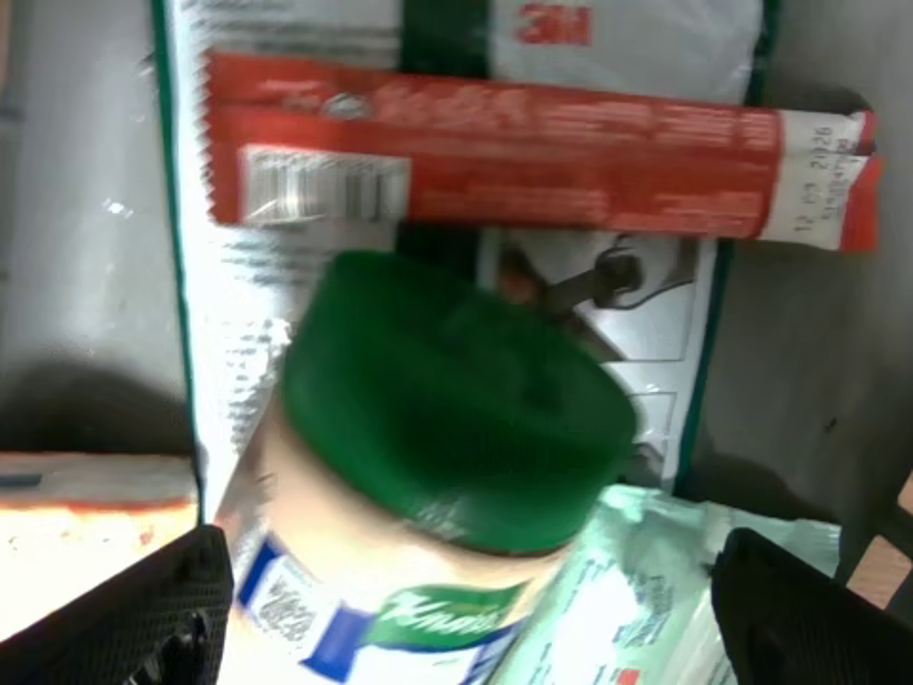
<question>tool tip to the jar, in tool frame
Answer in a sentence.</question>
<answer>That's 0.4 cm left, 1.7 cm up and 0.5 cm forward.</answer>
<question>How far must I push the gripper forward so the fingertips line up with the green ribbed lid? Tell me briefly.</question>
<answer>Close to 0.8 cm.</answer>
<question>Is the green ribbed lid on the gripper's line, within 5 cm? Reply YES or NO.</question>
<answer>YES</answer>
